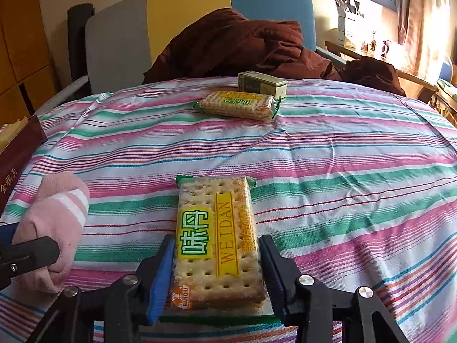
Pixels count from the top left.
Comparing the striped cloth with the box at (252, 81), the object at greater depth is the box.
The nearer to the camera, of the biscuit packet at (217, 268) and the brown garment at (224, 43), is the biscuit packet.
The physical width of the biscuit packet at (217, 268) comes out to 0.04 m.
